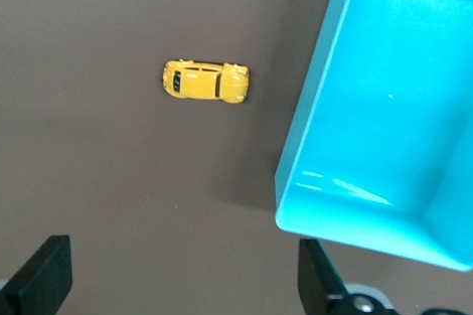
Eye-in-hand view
Quick one: fingertip distance to the turquoise bin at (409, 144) in cm?
Answer: 44.2cm
Work out where to send the fingers, relative to themselves, to reach the yellow beetle car. Report lengths in cm.
Answer: Left 1.7cm / up 5.6cm / forward 30.8cm
